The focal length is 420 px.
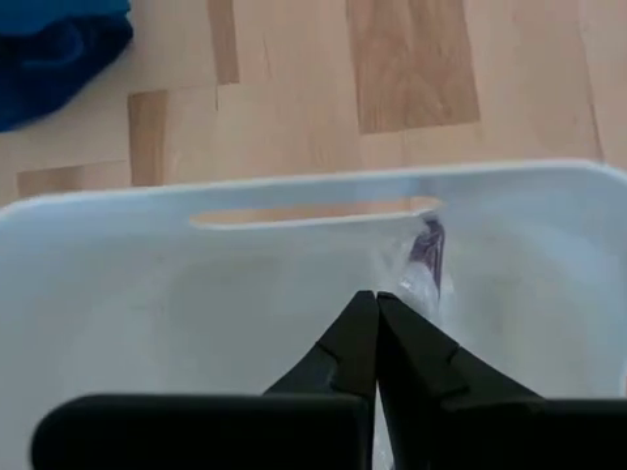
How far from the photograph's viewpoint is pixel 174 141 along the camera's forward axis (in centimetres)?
16.4

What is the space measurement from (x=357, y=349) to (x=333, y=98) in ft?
0.38

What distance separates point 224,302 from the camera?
0.15m

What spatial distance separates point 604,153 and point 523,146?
30 millimetres

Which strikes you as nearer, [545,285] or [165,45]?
[545,285]

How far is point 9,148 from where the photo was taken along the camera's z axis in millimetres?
167

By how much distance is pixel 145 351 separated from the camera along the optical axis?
0.509 ft

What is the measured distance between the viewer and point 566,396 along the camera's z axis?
14.3 cm

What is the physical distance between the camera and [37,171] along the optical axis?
0.17m

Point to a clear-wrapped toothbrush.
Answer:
(425,261)

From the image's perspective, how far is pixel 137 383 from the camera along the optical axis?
0.506 ft

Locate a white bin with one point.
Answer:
(73,273)

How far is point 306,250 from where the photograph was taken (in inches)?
6.10

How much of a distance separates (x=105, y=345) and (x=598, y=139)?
19.7cm

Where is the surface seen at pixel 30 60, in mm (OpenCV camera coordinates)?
(-89, -55, 139)

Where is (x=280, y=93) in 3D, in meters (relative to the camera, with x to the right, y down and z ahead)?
(-0.012, -0.054, 0.163)

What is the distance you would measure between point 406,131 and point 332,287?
6.5cm
